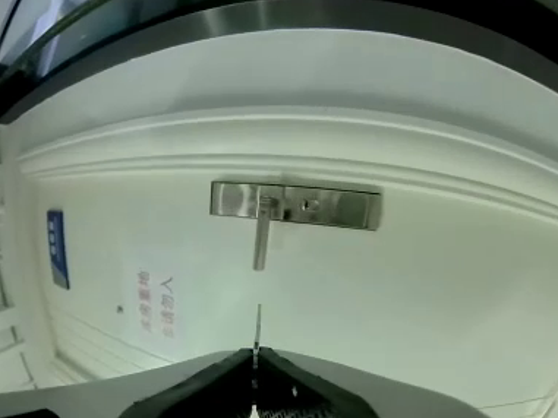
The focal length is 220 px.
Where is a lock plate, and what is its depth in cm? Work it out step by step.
Pixel: (296, 206)
Edges: (209, 199), (382, 210)
Size in the image = sqrt((382 - 209)**2 + (210 - 199)**2) = 173 px
Real size ~ 33.2 cm
Depth = focal length * real size / size in the image = 220 * 33.2 / 173 = 42.2 cm
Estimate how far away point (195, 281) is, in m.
0.494
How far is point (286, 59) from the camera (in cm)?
33.8
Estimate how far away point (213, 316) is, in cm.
49.2
